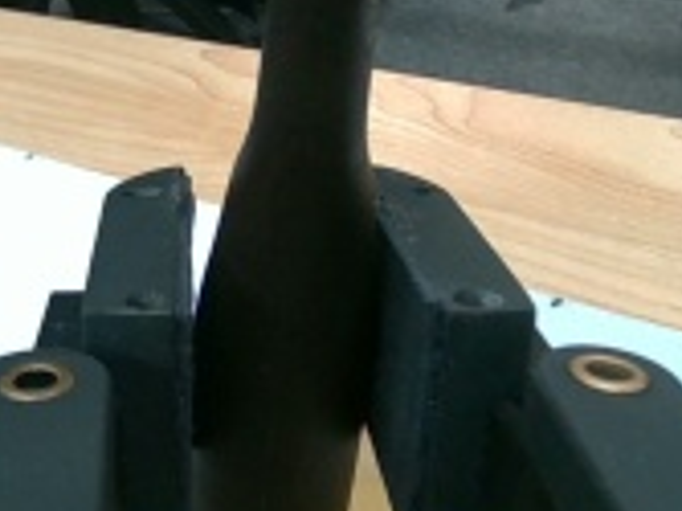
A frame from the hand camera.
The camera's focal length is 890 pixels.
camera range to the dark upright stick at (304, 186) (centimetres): 8.5
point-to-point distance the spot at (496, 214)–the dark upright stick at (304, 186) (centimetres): 22.3
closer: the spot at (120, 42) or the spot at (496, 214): spot at (496, 214)
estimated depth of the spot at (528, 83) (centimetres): 135.8
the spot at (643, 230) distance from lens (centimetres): 29.0
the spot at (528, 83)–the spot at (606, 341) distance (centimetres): 116.8
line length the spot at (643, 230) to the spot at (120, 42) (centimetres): 24.6
